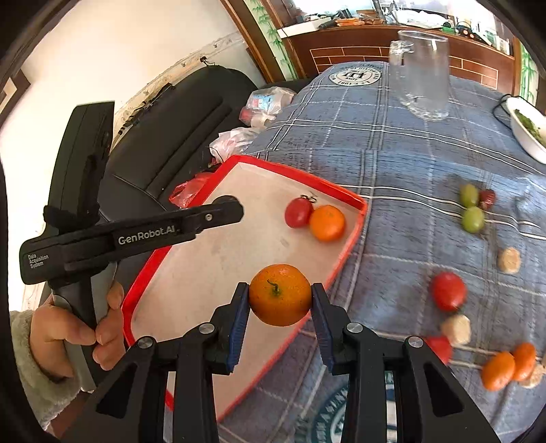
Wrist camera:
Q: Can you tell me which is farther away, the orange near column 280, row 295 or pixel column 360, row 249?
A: pixel column 360, row 249
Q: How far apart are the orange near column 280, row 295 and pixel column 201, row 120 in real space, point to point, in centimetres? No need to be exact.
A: 101
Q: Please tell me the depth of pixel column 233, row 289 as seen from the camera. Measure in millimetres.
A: 219
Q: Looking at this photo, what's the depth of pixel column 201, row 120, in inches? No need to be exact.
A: 33
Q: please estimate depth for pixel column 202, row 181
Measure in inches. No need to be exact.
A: 27
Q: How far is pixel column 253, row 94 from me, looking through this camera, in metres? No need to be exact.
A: 0.78
